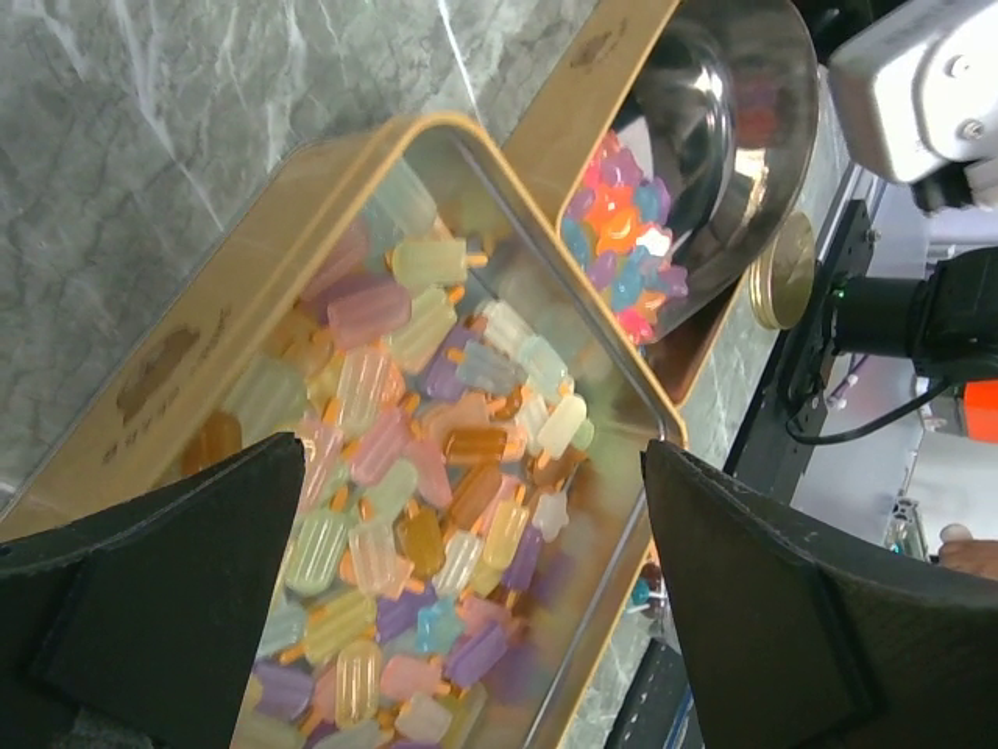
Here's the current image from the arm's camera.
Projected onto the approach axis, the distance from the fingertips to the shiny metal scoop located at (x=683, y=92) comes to 18.9cm.
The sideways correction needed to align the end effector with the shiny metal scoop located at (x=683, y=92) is 8.7cm to the right.
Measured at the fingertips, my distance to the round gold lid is 34.5cm.
